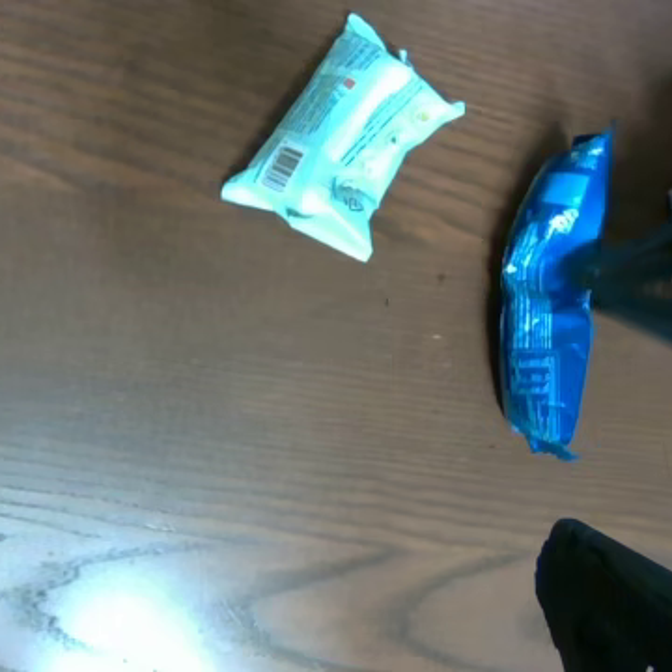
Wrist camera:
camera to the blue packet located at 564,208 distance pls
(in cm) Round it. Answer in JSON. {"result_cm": 34}
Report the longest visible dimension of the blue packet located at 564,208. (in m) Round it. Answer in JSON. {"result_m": 0.17}
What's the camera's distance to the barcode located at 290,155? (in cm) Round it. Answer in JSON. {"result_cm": 31}
